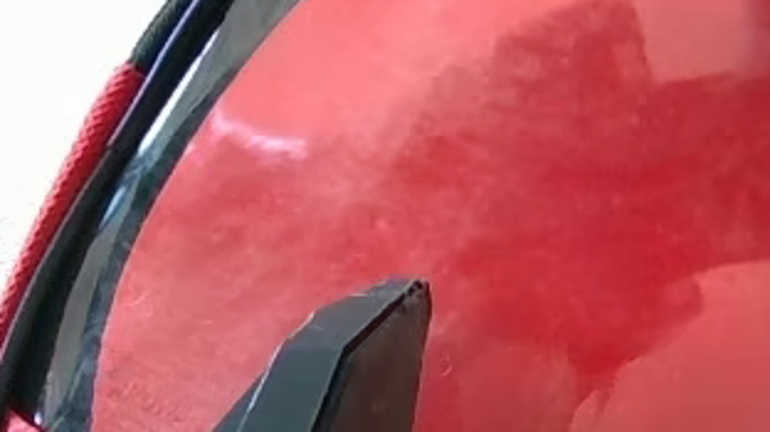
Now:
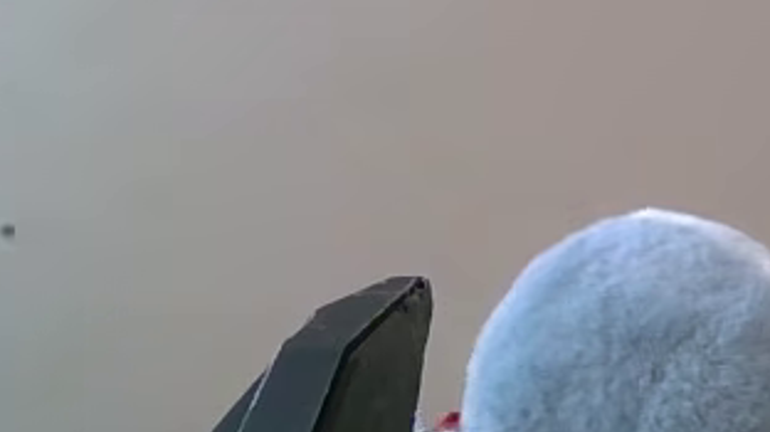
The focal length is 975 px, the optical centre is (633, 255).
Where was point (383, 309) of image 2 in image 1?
on the gripper
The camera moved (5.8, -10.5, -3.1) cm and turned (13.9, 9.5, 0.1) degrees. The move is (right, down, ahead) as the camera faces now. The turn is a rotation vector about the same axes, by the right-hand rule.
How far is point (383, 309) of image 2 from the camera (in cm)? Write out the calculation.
Same point in image 1: it moves with the camera, so can't triangulate
Depth ≈ 11.1 cm
